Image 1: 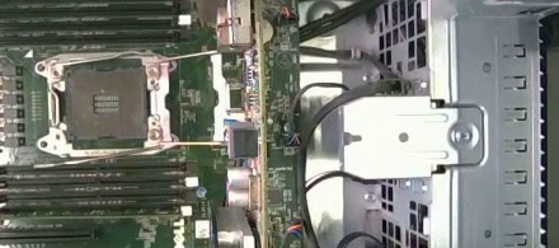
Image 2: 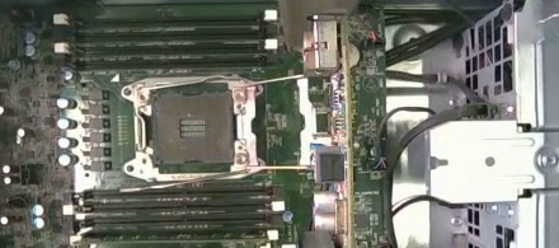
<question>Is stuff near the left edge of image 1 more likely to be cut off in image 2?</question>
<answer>No.</answer>
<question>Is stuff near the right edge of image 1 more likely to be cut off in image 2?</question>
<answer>Yes.</answer>
